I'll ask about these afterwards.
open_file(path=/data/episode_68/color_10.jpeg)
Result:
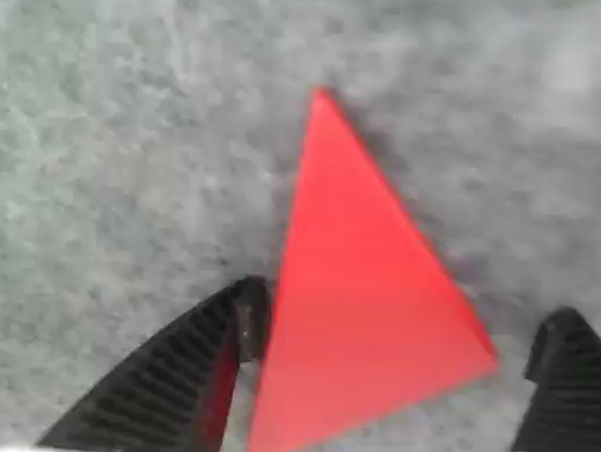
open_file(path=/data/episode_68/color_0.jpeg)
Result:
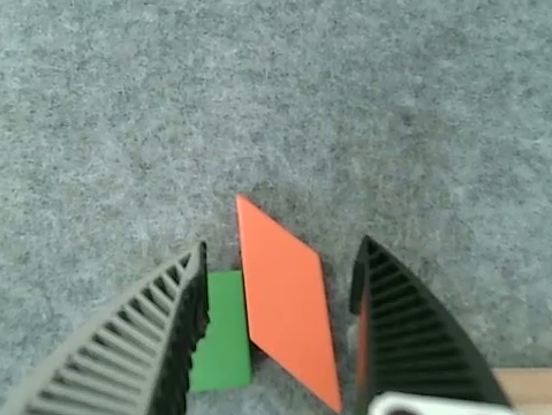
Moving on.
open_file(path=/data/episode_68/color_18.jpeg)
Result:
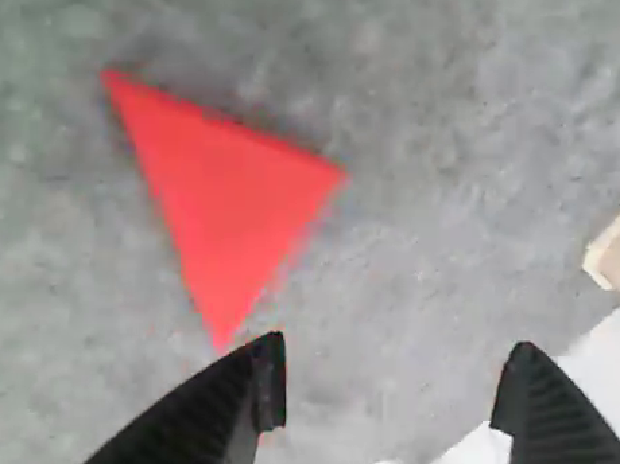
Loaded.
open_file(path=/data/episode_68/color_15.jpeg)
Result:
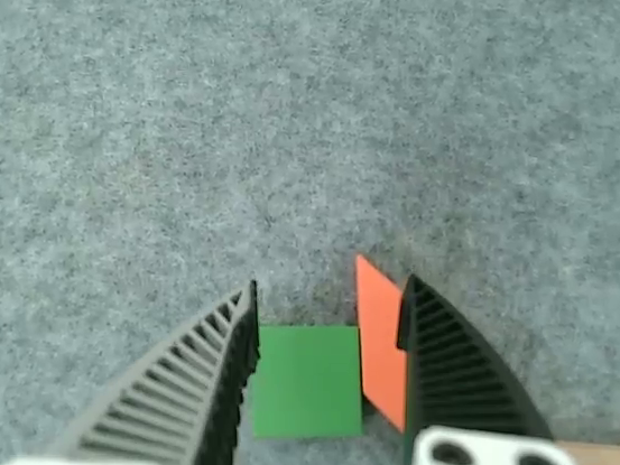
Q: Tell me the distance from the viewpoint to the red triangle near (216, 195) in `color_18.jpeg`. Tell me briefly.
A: Depth: 15.1cm.
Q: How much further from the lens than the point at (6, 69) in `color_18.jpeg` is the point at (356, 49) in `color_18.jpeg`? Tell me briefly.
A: About 4.0cm.
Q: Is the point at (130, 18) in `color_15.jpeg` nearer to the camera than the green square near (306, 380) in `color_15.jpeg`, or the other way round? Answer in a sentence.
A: The green square near (306, 380) in `color_15.jpeg` is closest.
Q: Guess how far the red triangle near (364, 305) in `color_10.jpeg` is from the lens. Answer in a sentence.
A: It's 11.4cm away.
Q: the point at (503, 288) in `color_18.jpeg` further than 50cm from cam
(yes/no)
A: no
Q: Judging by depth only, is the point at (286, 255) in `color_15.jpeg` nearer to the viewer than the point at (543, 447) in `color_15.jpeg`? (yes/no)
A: no
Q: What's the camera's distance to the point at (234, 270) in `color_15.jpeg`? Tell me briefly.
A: Approximately 18.5cm.
